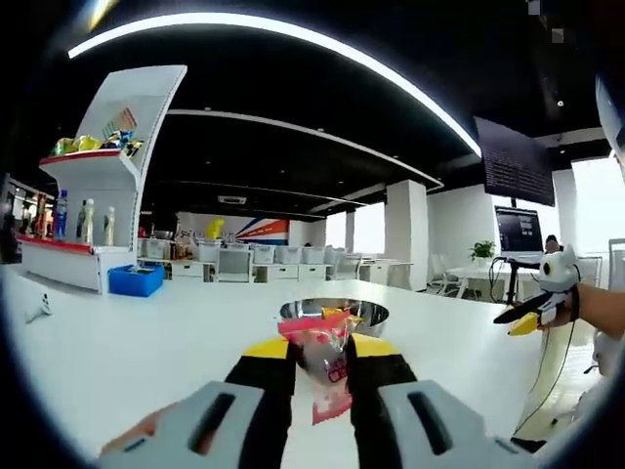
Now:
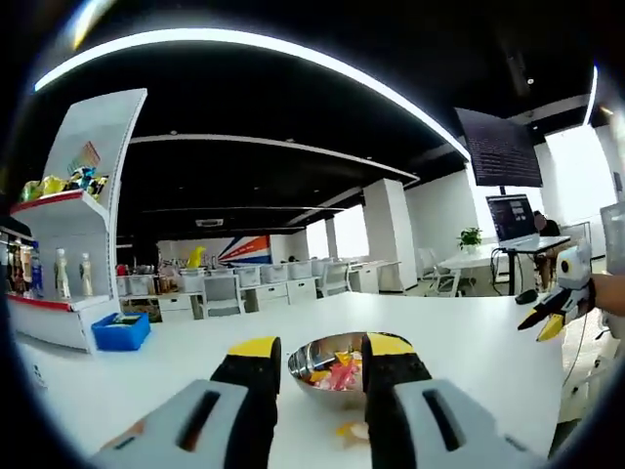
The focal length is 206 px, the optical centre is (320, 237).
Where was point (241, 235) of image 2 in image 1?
[262, 217]
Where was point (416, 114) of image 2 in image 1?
[445, 120]
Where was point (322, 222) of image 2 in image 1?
[343, 214]
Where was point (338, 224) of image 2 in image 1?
[358, 218]
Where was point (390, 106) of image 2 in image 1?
[421, 109]
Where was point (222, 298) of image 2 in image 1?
[234, 271]
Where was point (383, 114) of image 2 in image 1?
[413, 116]
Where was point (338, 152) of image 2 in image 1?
[366, 147]
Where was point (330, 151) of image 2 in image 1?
[358, 146]
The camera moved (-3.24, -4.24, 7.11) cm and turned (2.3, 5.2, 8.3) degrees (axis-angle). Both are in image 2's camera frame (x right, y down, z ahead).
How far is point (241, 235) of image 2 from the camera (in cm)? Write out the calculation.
In image 1: (262, 217)
Lens distortion: small
With the camera's turn undone = (262, 217) rotated by (-2.3, -5.2, -8.3) degrees = (240, 235)
Disparity in x = 240 − 241 = -1 px, too small to triangulate
Depth by eye ≈ 605.1 cm
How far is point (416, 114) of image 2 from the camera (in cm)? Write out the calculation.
In image 1: (445, 120)
Lens distortion: too large to triangulate
Depth by eye ≈ 203.9 cm
